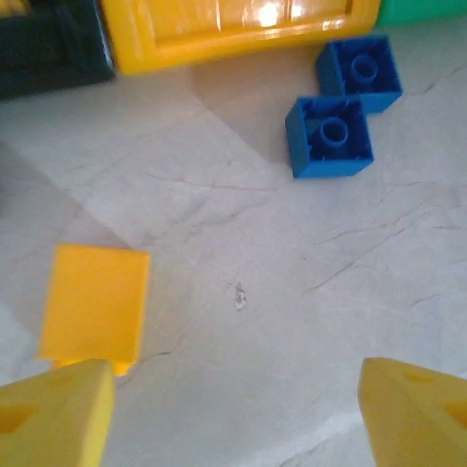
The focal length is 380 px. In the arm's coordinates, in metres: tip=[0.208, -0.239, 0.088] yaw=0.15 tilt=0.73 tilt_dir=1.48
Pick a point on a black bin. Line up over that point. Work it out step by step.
Black bin: pixel (15, 57)
Where the gripper would land: (200, 359)
Offset right in the picture ≈ -0.073 m
Offset up in the picture ≈ 0.106 m
Picture right, in the arm's axes = (cos(yaw), sin(yaw)) = (cos(0.15), sin(0.15)) = (0.989, 0.149)
Picture up, in the arm's axes = (-sin(yaw), cos(yaw)) = (-0.149, 0.989)
Move = offset right × picture right + offset up × picture up = -0.073 × (0.989, 0.149) + 0.106 × (-0.149, 0.989) = (-0.088, 0.094) m
Goal = tip + move = (0.208, -0.239) + (-0.088, 0.094) = (0.120, -0.145) m
Distance to move = √((-0.088)² + 0.094²) = 0.129 m
Already lined up (within 0.02 m)? 0.129 ≥ 0.02, so no
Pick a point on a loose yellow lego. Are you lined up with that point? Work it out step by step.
Loose yellow lego: pixel (93, 304)
Where the gripper would land: (200, 359)
Offset right in the picture ≈ -0.040 m
Offset up in the picture ≈ 0.021 m
Picture right, in the arm's axes = (cos(yaw), sin(yaw)) = (cos(0.15), sin(0.15)) = (0.989, 0.149)
Picture up, in the arm's axes = (-sin(yaw), cos(yaw)) = (-0.149, 0.989)
Move = offset right × picture right + offset up × picture up = -0.040 × (0.989, 0.149) + 0.021 × (-0.149, 0.989) = (-0.043, 0.015) m
Goal = tip + move = (0.208, -0.239) + (-0.043, 0.015) = (0.165, -0.224) m
Distance to move = √((-0.043)² + 0.015²) = 0.046 m
Lined up (within 0.02 m)? 0.046 ≥ 0.02, so no
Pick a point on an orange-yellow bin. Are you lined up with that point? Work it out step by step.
Orange-yellow bin: pixel (238, 30)
Where the gripper would land: (200, 359)
Offset right in the picture ≈ 0.009 m
Offset up in the picture ≈ 0.131 m
Picture right, in the arm's axes = (cos(yaw), sin(yaw)) = (cos(0.15), sin(0.15)) = (0.989, 0.149)
Picture up, in the arm's axes = (-sin(yaw), cos(yaw)) = (-0.149, 0.989)
Move = offset right × picture right + offset up × picture up = 0.009 × (0.989, 0.149) + 0.131 × (-0.149, 0.989) = (-0.011, 0.131) m
Goal = tip + move = (0.208, -0.239) + (-0.011, 0.131) = (0.197, -0.108) m
Distance to move = √((-0.011)² + 0.131²) = 0.131 m
Lined up (within 0.02 m)? 0.131 ≥ 0.02, so no
